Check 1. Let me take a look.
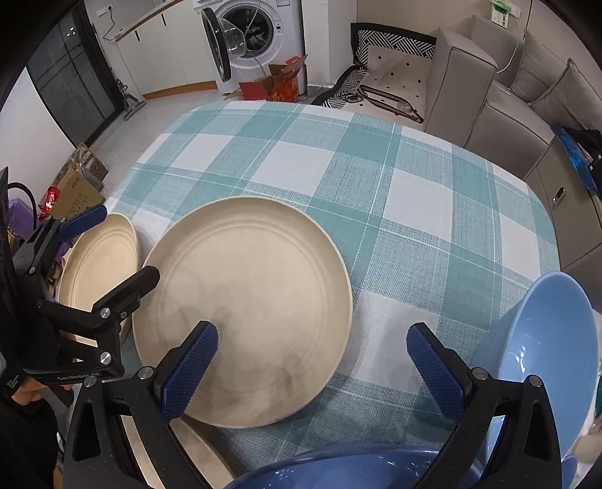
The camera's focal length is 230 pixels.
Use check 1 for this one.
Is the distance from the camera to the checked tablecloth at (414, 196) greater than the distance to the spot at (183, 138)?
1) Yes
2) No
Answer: 2) No
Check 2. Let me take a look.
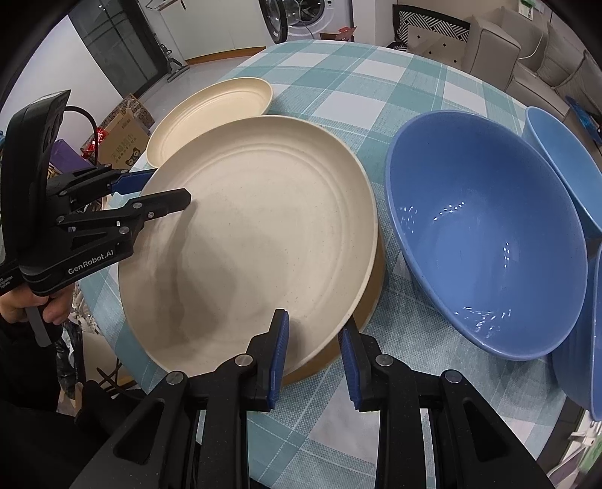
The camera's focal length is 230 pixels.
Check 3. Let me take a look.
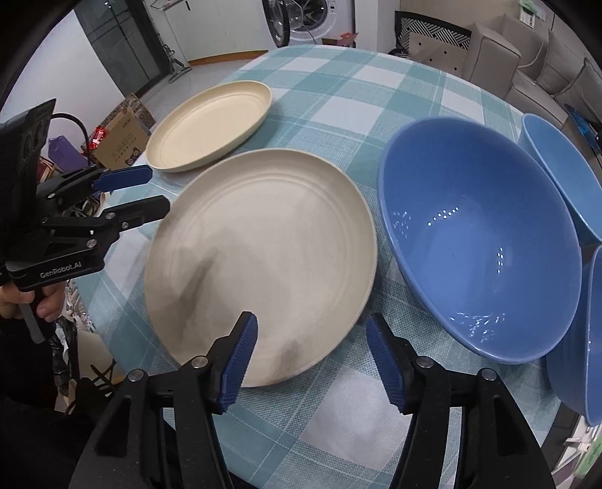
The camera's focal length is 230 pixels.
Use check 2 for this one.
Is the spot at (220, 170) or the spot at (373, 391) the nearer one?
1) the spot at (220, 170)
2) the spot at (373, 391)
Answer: 2) the spot at (373, 391)
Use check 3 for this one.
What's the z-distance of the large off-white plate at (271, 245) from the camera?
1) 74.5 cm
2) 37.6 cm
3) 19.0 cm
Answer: 3) 19.0 cm
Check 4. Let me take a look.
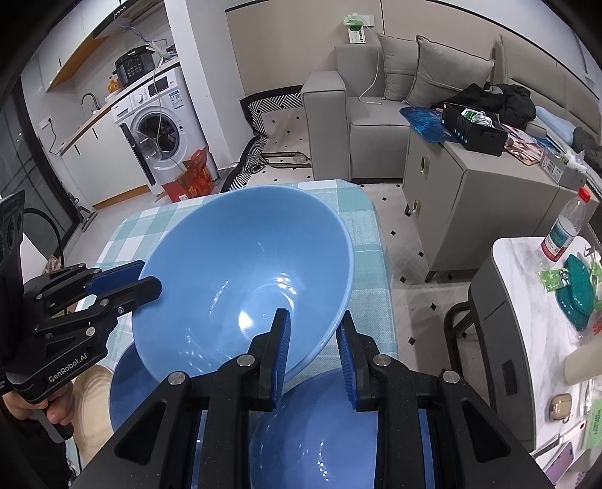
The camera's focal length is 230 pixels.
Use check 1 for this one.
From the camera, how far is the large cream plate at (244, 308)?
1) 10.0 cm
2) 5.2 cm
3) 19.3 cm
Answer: 3) 19.3 cm
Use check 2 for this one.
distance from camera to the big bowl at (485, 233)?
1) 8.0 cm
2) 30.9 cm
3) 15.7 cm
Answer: 3) 15.7 cm
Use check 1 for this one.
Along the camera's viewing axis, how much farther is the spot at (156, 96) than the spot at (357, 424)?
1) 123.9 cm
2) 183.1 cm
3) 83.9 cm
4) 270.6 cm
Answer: 1) 123.9 cm
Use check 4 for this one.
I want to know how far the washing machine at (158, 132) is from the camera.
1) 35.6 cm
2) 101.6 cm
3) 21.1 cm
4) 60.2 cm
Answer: 2) 101.6 cm
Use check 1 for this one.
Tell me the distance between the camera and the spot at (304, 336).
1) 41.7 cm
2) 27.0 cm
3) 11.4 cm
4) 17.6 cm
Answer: 4) 17.6 cm
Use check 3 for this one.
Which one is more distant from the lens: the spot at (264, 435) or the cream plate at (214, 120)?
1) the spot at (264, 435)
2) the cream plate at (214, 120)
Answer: 2) the cream plate at (214, 120)
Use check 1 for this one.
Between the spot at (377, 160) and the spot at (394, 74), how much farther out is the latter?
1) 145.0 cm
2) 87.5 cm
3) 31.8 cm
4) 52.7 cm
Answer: 2) 87.5 cm
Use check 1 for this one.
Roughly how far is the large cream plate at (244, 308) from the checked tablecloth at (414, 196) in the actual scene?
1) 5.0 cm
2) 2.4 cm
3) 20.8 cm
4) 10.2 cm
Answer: 3) 20.8 cm
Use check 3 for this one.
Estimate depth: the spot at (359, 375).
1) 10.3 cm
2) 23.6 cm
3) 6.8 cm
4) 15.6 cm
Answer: 4) 15.6 cm
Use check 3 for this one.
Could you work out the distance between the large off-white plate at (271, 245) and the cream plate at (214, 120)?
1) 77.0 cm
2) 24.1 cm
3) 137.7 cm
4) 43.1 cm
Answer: 2) 24.1 cm
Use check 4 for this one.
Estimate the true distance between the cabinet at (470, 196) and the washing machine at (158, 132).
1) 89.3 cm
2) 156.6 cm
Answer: 2) 156.6 cm
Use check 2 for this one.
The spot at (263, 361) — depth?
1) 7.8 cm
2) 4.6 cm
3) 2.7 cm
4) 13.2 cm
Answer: 1) 7.8 cm
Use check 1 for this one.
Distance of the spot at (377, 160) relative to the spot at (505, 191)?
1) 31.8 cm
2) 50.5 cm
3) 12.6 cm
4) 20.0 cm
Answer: 4) 20.0 cm
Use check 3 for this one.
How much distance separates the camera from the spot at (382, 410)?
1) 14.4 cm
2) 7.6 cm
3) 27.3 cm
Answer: 1) 14.4 cm
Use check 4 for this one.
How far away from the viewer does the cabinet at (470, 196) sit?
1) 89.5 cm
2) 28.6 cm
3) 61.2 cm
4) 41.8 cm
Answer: 4) 41.8 cm
